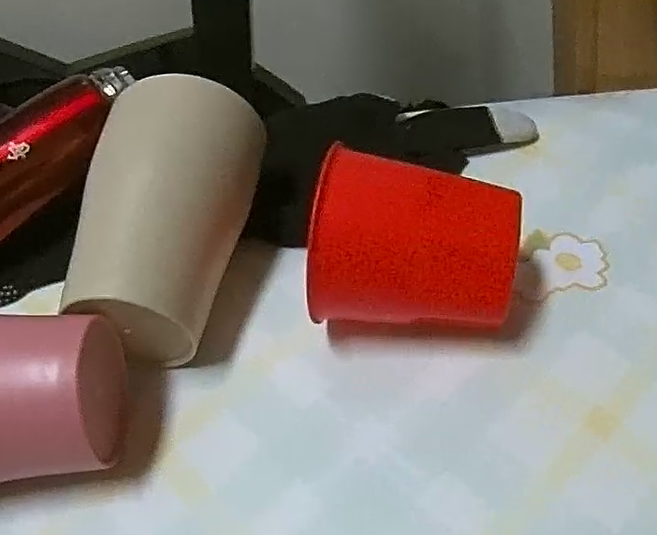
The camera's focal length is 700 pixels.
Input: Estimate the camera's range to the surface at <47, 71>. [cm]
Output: 71.5
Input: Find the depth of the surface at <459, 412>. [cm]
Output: 22.7
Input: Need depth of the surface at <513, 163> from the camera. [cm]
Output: 31.7
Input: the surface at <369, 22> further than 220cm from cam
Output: no
